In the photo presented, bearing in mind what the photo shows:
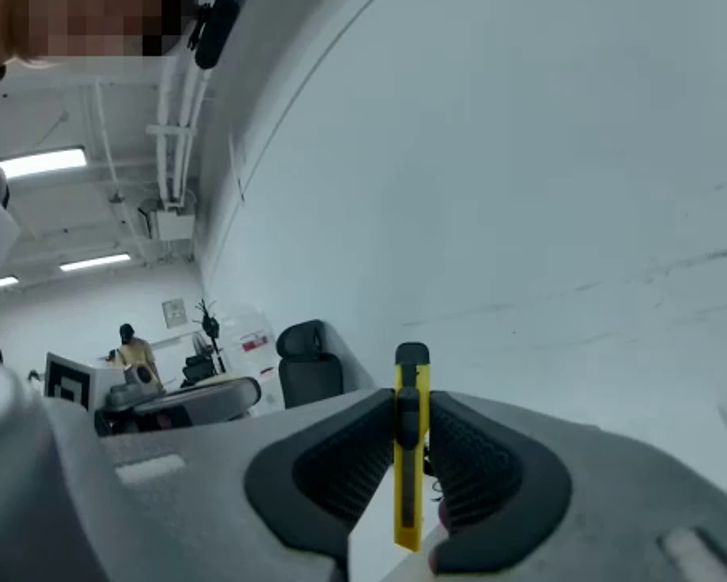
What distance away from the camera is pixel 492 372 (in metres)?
0.522

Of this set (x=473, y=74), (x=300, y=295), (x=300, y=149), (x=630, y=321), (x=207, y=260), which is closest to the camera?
(x=630, y=321)

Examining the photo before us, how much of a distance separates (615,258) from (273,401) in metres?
1.951

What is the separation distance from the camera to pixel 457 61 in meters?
0.409

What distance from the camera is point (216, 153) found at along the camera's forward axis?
2173mm

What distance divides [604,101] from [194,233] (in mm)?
5451

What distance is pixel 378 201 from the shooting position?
695 mm

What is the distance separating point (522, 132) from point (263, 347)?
73.99 inches

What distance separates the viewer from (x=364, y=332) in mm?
889

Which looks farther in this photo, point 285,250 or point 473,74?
point 285,250

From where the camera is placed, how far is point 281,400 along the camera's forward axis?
1.657 m

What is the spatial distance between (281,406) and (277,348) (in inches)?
27.63

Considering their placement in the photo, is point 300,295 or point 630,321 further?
point 300,295

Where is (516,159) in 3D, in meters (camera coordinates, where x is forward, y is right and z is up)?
(0.382, 0.299, 0.268)

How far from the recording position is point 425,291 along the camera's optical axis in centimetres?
63.4

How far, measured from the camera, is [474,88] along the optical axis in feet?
1.317

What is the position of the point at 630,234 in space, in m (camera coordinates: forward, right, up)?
(0.254, 0.453, 0.093)
